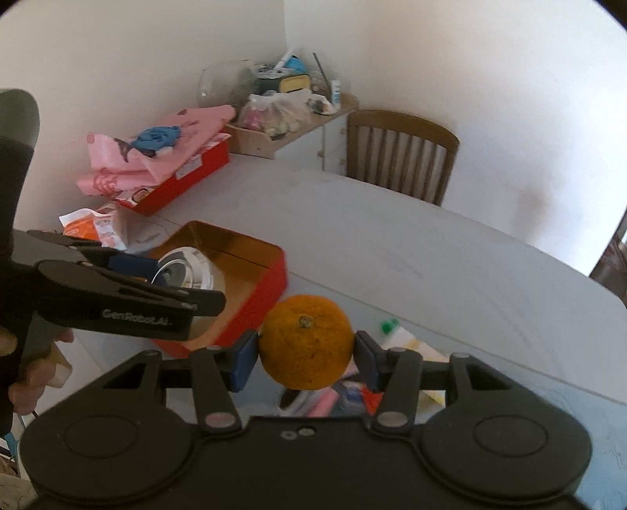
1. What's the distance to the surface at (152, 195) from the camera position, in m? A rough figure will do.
0.56 m.
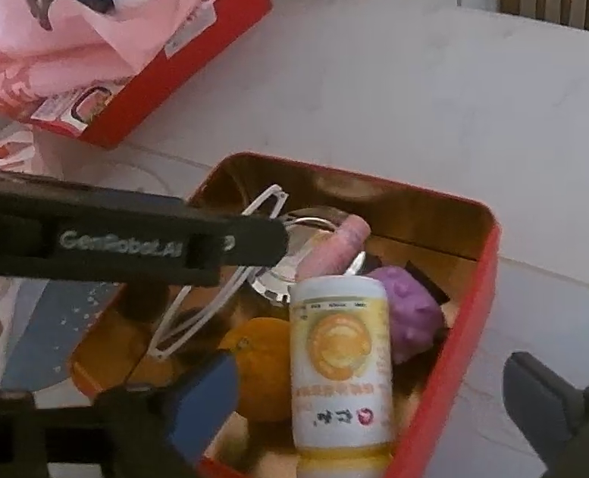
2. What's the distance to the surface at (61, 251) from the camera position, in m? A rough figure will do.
0.13 m.
